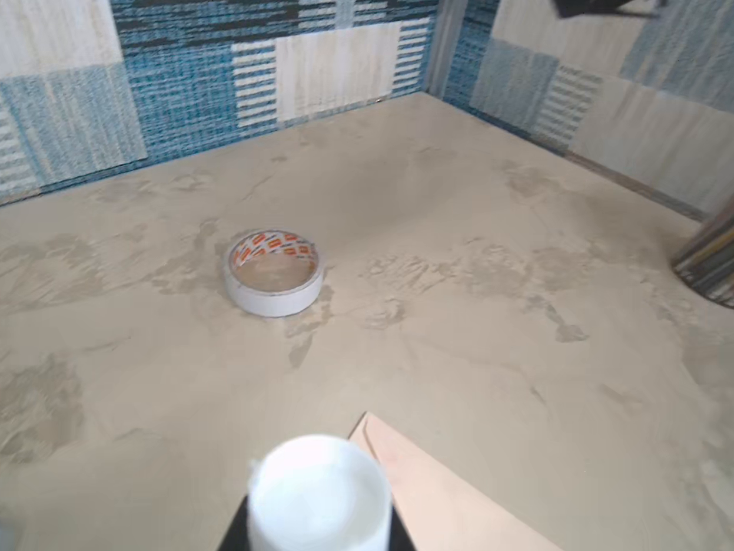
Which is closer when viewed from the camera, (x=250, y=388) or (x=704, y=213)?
(x=250, y=388)

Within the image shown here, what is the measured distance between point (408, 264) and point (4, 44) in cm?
45.0

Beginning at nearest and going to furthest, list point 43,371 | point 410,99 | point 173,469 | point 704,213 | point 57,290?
point 173,469 < point 43,371 < point 57,290 < point 704,213 < point 410,99

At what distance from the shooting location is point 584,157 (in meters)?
0.694

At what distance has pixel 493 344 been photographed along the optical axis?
1.168 feet

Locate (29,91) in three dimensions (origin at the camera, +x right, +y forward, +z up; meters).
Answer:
(-0.361, 0.386, 0.184)

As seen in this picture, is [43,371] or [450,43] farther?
[450,43]

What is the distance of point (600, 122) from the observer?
0.660 meters

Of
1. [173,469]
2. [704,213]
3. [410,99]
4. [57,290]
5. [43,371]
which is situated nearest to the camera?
[173,469]

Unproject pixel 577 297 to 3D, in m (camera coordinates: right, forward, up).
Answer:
(0.203, 0.418, -0.021)

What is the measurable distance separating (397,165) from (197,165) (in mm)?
266

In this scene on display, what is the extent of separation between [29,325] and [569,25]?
0.771 meters

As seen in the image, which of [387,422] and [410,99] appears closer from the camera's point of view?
[387,422]

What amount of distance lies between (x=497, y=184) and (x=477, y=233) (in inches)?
4.81

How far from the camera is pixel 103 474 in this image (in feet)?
0.738

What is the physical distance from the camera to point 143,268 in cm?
35.2

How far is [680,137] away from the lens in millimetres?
599

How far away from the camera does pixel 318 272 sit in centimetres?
35.0

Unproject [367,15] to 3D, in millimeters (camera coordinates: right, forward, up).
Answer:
(-5, 648, 385)

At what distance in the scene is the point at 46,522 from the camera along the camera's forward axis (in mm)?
201

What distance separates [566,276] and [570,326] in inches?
2.80

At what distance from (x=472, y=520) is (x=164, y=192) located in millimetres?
426

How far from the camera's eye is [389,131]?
644 mm
